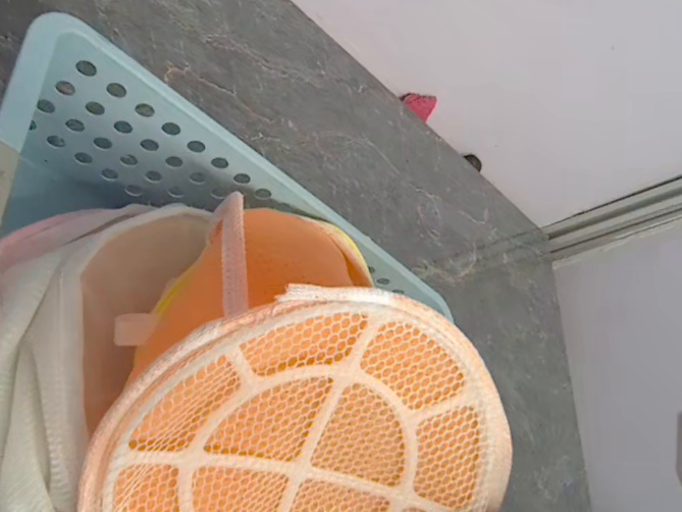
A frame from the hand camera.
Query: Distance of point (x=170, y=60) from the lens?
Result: Depth: 422 mm.
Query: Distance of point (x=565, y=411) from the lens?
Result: Depth: 795 mm.
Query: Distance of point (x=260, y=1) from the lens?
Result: Depth: 524 mm.
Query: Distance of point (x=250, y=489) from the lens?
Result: Depth: 251 mm.
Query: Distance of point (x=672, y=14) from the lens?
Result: Depth: 633 mm.
